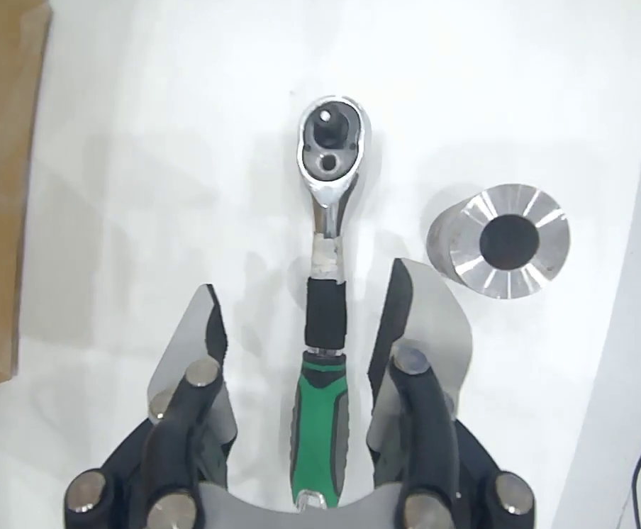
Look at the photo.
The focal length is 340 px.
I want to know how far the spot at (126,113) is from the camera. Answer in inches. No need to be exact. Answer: 7in
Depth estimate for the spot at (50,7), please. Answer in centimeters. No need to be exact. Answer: 18cm
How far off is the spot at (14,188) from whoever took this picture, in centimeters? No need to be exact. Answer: 19cm
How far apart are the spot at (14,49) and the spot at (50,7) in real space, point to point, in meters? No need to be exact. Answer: 0.04m
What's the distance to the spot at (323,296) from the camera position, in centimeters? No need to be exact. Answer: 16cm
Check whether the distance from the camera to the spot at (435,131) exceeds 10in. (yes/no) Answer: no
